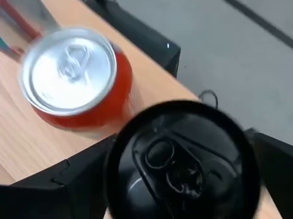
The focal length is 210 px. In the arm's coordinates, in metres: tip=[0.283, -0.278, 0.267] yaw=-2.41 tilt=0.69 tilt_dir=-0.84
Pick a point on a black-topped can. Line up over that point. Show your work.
Black-topped can: pixel (181, 163)
Going straight down, the gripper lands at: (189, 140)
Offset right in the picture: about -0.006 m
Offset up in the picture: about -0.013 m
Picture right, in the arm's axes = (cos(yaw), sin(yaw)) = (cos(-2.41), sin(-2.41)) = (-0.744, -0.668)
Picture up, in the arm's axes = (-sin(yaw), cos(yaw)) = (0.668, -0.744)
Move = offset right * picture right + offset up * picture up = -0.006 * (-0.744, -0.668) + (-0.013) * (0.668, -0.744) = (-0.004, 0.014) m
Goal = tip + move = (0.283, -0.278) + (-0.004, 0.014) = (0.279, -0.264) m
Distance to move = sqrt((-0.004)^2 + 0.014^2) = 0.015 m
Lined up to begin with (within 0.02 m)? 0.015 < 0.02, so yes
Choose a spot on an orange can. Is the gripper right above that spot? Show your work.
Orange can: pixel (75, 78)
Going straight down, the gripper lands at: (189, 140)
Offset right in the picture: about -0.063 m
Offset up in the picture: about 0.034 m
Picture right, in the arm's axes = (cos(yaw), sin(yaw)) = (cos(-2.41), sin(-2.41)) = (-0.744, -0.668)
Picture up, in the arm's axes = (-sin(yaw), cos(yaw)) = (0.668, -0.744)
Move = offset right * picture right + offset up * picture up = -0.063 * (-0.744, -0.668) + 0.034 * (0.668, -0.744) = (0.070, 0.017) m
Goal = tip + move = (0.283, -0.278) + (0.070, 0.017) = (0.353, -0.261) m
Distance to move = sqrt(0.070^2 + 0.017^2) = 0.072 m
Lined up (within 0.02 m)? 0.072 >= 0.02, so no
